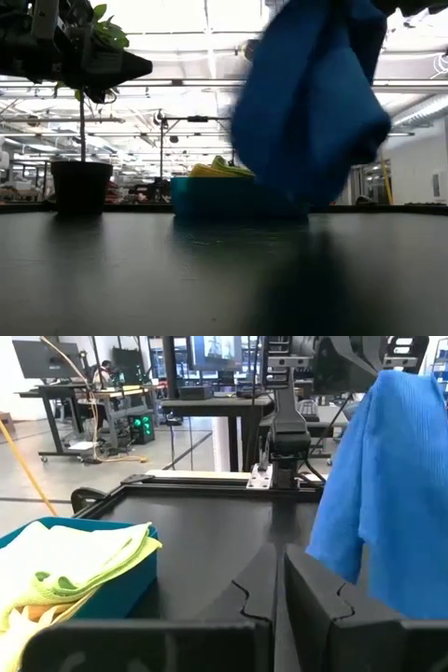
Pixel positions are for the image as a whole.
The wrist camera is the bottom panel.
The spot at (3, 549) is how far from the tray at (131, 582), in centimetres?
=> 13.8 centimeters.
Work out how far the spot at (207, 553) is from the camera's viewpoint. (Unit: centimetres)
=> 46.5 centimeters.
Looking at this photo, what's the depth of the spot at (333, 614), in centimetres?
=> 5.8 centimeters.
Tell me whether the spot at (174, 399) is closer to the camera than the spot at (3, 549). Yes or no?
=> No.
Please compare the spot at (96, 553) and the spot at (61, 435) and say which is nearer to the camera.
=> The spot at (96, 553).
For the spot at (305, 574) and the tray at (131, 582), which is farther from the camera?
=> The tray at (131, 582).
